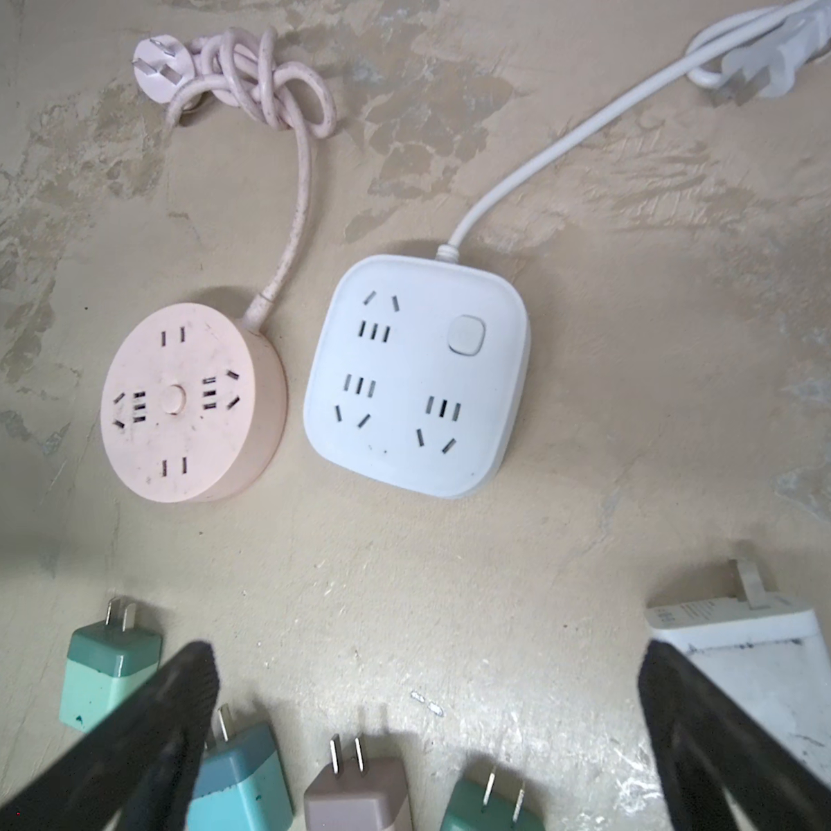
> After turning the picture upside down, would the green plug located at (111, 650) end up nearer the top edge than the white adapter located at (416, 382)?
yes
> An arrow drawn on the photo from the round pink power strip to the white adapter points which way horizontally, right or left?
right
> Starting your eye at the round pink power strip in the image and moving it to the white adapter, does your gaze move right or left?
right
